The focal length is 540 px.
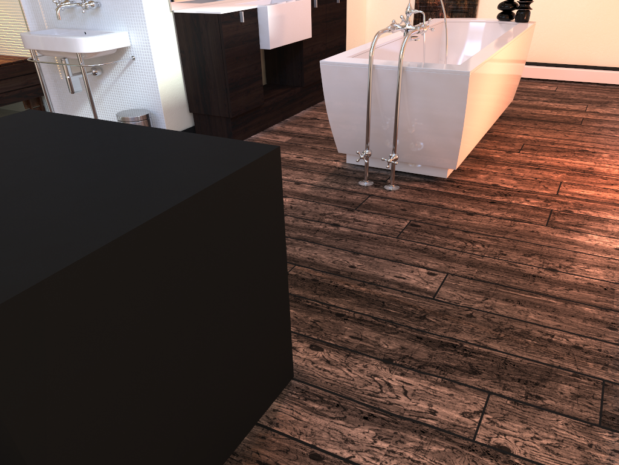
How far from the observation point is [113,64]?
11.7ft

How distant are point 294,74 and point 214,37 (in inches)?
44.4

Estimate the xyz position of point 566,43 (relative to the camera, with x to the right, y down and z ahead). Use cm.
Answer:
(254, -207, 530)

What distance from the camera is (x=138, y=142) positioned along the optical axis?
1308 millimetres

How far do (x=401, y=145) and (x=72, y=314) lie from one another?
2483 mm

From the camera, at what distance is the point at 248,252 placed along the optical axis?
125cm

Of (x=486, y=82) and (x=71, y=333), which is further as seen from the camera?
(x=486, y=82)

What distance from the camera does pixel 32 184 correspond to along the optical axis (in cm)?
108

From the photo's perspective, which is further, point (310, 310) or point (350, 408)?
point (310, 310)

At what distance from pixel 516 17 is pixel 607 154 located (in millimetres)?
1388

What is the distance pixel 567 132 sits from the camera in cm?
386

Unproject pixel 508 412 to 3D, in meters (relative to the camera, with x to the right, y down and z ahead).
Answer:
(0.58, 0.47, 1.57)

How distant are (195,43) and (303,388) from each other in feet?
8.66

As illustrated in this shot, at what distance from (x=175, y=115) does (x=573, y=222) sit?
102 inches

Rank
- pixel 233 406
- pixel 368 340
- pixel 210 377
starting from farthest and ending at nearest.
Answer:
pixel 368 340 > pixel 233 406 > pixel 210 377

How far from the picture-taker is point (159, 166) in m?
1.16

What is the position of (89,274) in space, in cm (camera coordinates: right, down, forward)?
(-34, 3, 84)

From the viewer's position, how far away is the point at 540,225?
2.59 metres

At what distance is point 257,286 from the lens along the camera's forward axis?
4.38ft

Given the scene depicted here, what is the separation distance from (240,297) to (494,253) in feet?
4.80

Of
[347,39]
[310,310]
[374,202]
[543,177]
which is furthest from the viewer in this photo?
[347,39]

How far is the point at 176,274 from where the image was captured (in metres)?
1.03

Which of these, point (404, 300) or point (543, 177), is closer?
point (404, 300)
